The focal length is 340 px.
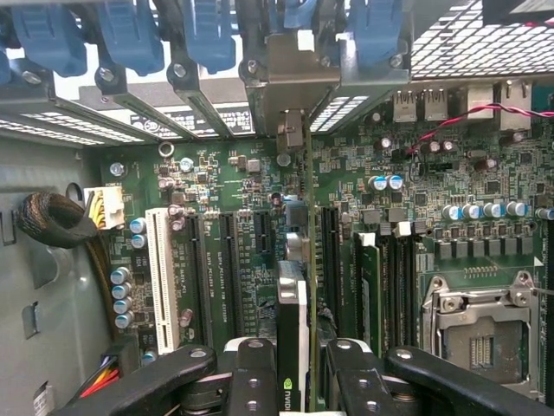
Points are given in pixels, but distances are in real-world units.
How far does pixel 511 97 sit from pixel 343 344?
0.160 meters

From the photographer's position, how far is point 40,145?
0.528 ft

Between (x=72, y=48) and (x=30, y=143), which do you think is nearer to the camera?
(x=72, y=48)

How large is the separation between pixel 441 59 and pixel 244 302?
0.166 meters

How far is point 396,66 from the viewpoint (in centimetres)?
9.6

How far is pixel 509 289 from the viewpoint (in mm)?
213

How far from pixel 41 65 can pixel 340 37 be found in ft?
0.273

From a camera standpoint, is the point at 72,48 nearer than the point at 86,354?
Yes

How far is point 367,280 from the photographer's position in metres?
0.194

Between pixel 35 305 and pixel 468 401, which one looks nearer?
pixel 468 401

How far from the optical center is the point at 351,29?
0.088m

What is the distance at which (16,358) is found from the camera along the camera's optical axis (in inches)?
5.53

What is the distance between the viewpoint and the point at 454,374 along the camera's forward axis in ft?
0.287

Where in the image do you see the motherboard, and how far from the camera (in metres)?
[260,198], 0.208 metres

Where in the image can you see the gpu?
(292, 346)

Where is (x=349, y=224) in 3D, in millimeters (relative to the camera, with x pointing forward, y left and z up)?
(210, -45, -8)

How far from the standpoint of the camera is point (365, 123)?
0.668 ft

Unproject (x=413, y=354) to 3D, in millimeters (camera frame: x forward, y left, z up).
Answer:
(99, -40, -42)

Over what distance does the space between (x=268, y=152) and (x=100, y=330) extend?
0.484 feet
